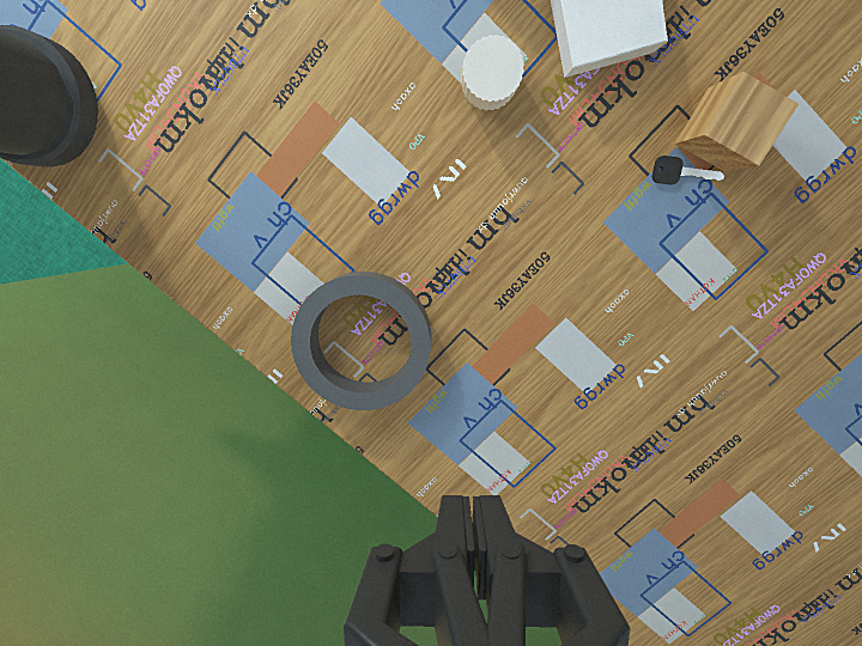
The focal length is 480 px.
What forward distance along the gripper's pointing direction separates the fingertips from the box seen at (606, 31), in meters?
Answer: 0.224
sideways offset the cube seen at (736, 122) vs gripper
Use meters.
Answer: 0.177 right
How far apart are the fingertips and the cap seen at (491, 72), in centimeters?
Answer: 27.8
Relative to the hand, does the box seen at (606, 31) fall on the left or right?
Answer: right
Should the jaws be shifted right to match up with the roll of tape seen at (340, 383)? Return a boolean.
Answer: false
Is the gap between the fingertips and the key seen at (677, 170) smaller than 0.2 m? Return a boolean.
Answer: false
